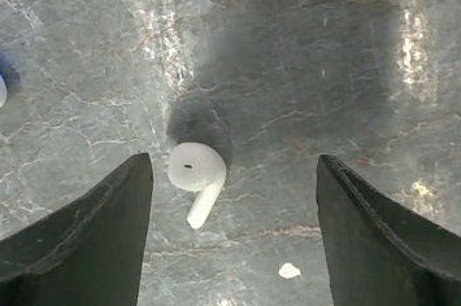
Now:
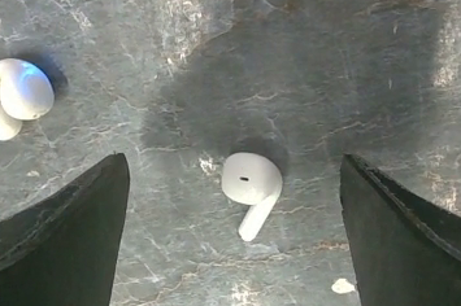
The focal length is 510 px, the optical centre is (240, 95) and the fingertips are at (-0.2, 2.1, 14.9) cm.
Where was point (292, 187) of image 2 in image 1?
[237, 175]
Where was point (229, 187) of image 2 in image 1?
[176, 176]
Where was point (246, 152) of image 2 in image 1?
[191, 142]
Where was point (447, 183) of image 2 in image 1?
[381, 167]
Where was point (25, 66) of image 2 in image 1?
out of view
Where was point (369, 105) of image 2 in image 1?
[305, 94]
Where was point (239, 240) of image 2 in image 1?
[189, 229]
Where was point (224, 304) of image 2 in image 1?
[177, 292]
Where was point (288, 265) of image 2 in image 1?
[237, 251]
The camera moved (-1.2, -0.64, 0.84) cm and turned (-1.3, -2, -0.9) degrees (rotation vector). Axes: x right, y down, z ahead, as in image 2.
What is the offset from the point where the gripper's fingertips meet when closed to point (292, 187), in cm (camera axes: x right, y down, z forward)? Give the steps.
Match in image 1: (237, 175)
Lens distortion: small
Without the rotation = (237, 175) rotated by (1.3, 2, 0.9) degrees = (254, 163)
Disparity in x = 254 - 292 = -38 px
Pixels from centre = 254 - 240 = 14 px
Depth = (focal length × move right - pixels from centre × move ahead) / disparity = (510 × (-1.2) - 14 × 0.84) / (-38) = (-612 - 11.76) / (-38) = -623.76 / (-38) = 16.4 cm
Right of the camera = (x - centre x) × depth / focal length = (292 - 240) × 16.4 / 510 = 1.7 cm
Down from the camera = (y - centre y) × depth / focal length = (187 - 95) × 16.4 / 510 = 3.0 cm
Offset = (right, down, depth) - fingertips = (1.7, 3.0, 16.4) - (-0.2, 2.1, 14.9) = (1.9, 0.9, 1.5) cm
Between the fingers? maybe
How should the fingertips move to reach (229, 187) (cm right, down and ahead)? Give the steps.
Match in image 1: (176, 176)
Lens distortion: small
Without the rotation = (176, 176) rotated by (1.3, 2, 0.9) degrees = (193, 163)
Disparity in x = 193 - 229 = -36 px
Pixels from centre = 193 - 240 = -47 px
Depth = (focal length × move right - pixels from centre × move ahead) / disparity = (510 × (-1.2) - (-47) × 0.84) / (-36) = (-612 - (-39.48)) / (-36) = -572.52 / (-36) = 15.9 cm
Right of the camera = (x - centre x) × depth / focal length = (229 - 240) × 15.9 / 510 = -0.3 cm
Down from the camera = (y - centre y) × depth / focal length = (187 - 95) × 15.9 / 510 = 2.9 cm
Offset = (right, down, depth) - fingertips = (-0.3, 2.9, 15.9) - (-0.2, 2.1, 14.9) = (-0.1, 0.8, 1.0) cm
Between the fingers? maybe
